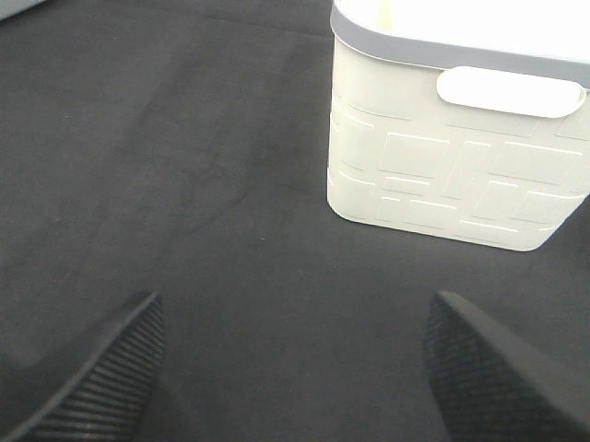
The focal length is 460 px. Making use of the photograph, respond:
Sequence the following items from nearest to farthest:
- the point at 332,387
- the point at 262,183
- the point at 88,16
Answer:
the point at 332,387
the point at 262,183
the point at 88,16

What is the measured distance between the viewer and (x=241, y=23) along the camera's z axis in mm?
714

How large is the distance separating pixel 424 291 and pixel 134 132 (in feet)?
1.213

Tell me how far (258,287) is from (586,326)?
0.282m

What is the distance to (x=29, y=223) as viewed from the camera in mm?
453

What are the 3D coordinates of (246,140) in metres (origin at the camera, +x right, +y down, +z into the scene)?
(-0.057, -0.076, 0.542)

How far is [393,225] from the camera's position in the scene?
44.8cm

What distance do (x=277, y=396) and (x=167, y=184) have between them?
0.251m

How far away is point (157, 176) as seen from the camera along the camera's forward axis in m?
0.499

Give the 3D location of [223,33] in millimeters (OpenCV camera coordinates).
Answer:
(-107, -257, 694)

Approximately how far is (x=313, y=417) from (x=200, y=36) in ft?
1.817

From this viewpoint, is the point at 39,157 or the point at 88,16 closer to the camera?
the point at 39,157

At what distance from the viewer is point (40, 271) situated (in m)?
0.418

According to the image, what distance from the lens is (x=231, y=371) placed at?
0.362 m

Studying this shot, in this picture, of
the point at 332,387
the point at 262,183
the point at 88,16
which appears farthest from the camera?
the point at 88,16

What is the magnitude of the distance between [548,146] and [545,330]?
16.2 centimetres

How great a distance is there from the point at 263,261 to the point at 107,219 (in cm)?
16.3

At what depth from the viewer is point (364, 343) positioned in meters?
0.380

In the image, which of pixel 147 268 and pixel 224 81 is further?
pixel 224 81

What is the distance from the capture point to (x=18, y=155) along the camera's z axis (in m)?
0.513

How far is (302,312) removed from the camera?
1.300ft

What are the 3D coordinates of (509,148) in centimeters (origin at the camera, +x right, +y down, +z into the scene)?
(15.6, -4.1, 33.9)
